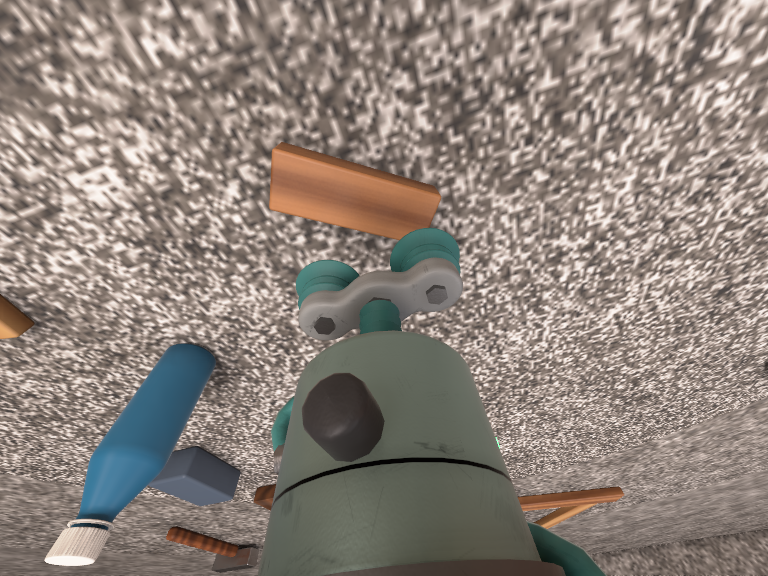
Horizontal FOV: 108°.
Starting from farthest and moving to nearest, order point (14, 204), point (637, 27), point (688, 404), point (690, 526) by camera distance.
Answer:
point (690, 526), point (688, 404), point (14, 204), point (637, 27)

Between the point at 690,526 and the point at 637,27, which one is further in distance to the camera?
the point at 690,526

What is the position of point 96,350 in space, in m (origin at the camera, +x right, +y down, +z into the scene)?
(-0.372, 0.081, 0.359)

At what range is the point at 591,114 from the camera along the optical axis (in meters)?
0.233

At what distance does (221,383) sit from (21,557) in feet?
4.125

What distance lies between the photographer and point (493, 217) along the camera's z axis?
0.930ft

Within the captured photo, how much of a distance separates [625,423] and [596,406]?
0.433 feet

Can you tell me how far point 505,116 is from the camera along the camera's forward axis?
22.9cm

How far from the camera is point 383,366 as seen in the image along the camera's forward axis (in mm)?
60

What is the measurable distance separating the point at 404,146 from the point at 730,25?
250mm

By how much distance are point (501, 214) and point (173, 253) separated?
0.338m

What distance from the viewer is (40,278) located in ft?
0.953

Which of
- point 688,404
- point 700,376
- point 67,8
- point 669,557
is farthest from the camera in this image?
point 669,557

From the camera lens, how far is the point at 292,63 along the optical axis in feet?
0.656

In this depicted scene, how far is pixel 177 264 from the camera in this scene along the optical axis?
29.2 centimetres

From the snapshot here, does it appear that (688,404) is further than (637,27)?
Yes

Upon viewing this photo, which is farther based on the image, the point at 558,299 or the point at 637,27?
the point at 558,299

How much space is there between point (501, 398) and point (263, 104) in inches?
21.19

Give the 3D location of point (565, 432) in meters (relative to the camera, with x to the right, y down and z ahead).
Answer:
(0.394, 0.314, 0.602)

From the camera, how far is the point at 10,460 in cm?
51.4

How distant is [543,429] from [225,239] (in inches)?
26.77

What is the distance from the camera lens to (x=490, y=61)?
0.207m

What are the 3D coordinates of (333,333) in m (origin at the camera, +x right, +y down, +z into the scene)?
(-0.022, 0.020, 0.121)
